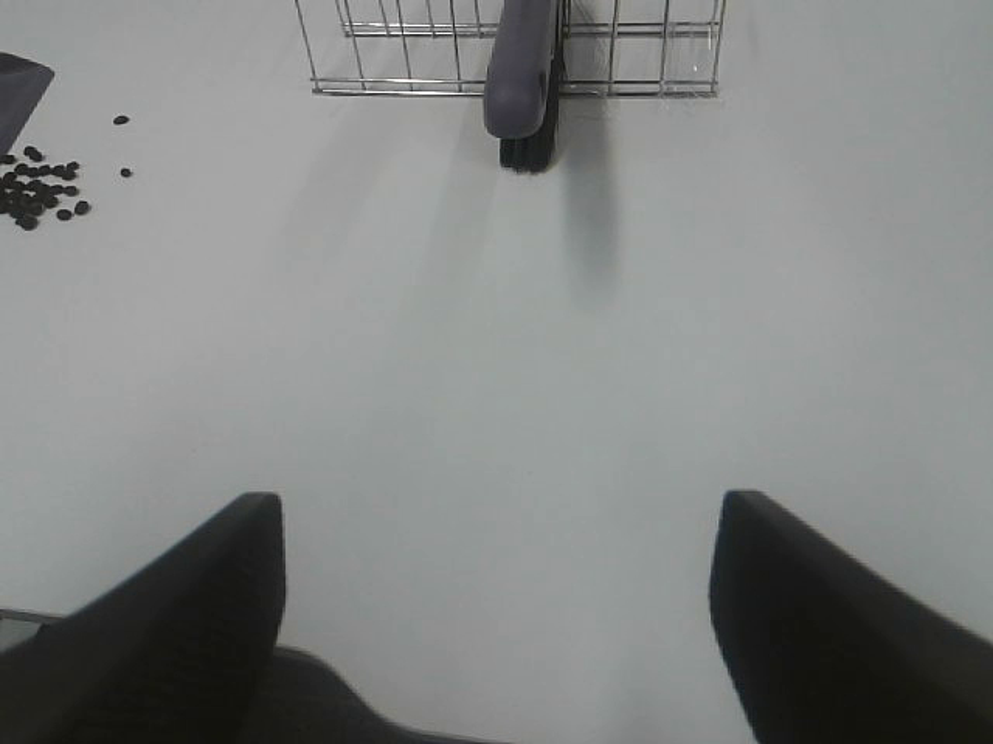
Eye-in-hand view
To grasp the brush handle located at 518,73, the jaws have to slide right.
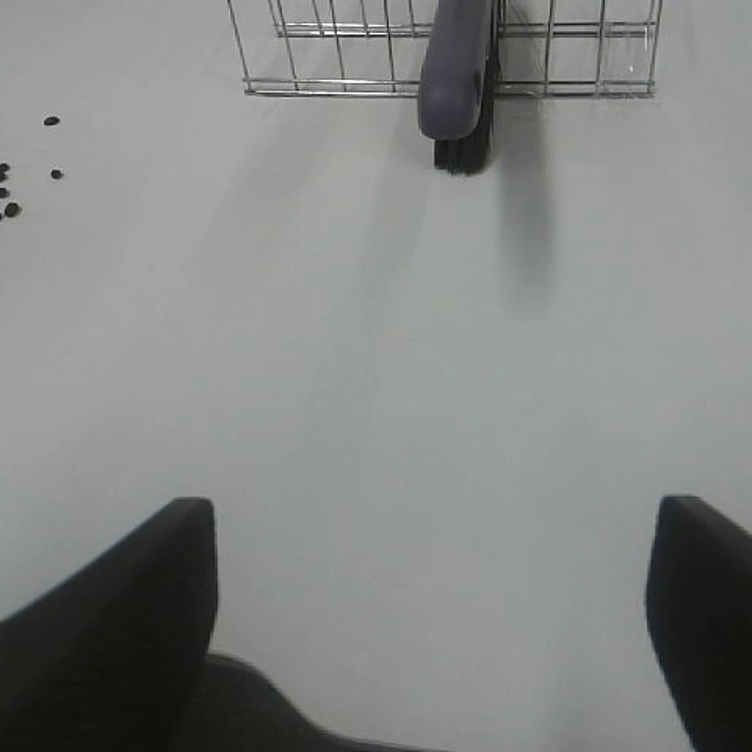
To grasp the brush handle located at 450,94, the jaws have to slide right.
